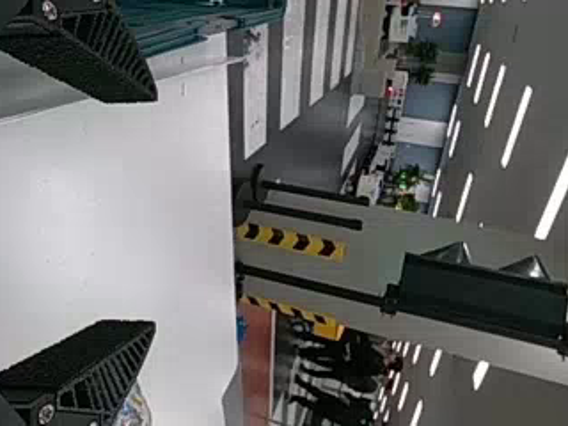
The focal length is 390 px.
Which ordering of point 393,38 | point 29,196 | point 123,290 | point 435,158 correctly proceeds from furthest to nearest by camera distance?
point 435,158, point 393,38, point 123,290, point 29,196

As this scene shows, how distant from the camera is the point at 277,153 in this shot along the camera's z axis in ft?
11.31

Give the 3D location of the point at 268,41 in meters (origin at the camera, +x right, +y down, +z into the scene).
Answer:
(-0.105, -1.218, 2.725)

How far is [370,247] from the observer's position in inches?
107.32

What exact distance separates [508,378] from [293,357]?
3.26 m

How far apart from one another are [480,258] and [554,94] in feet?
10.23

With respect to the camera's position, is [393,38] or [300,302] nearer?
[300,302]

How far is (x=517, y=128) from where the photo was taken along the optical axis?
561.9cm

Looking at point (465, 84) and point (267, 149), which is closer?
point (267, 149)

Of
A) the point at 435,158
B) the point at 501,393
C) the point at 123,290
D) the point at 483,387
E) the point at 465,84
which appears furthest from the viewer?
the point at 435,158

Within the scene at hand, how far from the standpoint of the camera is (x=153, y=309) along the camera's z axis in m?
0.60

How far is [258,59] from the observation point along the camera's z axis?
8.578 feet

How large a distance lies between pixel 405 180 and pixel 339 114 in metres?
5.72

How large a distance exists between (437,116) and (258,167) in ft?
43.73

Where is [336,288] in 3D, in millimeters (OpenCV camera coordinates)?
(256, 367, 1865)

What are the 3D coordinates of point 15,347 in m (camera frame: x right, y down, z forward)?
(-0.261, 0.130, 0.382)

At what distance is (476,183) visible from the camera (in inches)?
305.21

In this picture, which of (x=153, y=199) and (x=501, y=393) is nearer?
(x=153, y=199)

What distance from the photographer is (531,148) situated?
16.075ft

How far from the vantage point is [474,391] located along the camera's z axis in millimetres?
4789

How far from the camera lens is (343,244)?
8.796ft

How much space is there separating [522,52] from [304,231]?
5835 mm

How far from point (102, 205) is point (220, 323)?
1.632 feet
